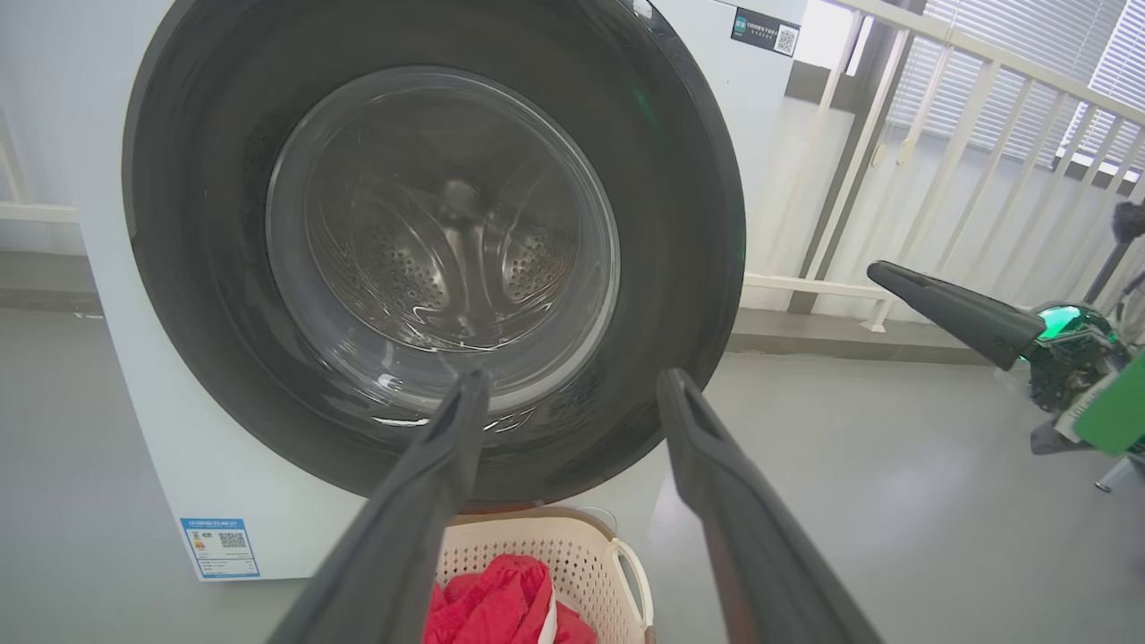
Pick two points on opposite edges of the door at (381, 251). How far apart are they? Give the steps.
Actual span ≈ 47.0 cm
Edge pixels: (132, 251), (743, 251)
Span in the image = 743 - 132 = 611 px
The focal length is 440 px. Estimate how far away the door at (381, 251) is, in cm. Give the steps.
Distance = focal length · actual span / span in the image = 440 · 47.0 / 611 = 33.8 cm
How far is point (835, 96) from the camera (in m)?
1.391
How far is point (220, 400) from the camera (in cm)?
38.0
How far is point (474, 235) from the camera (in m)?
0.430
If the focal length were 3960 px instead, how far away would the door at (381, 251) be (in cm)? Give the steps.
Distance = focal length · actual span / span in the image = 3960 · 47.0 / 611 = 304.6 cm
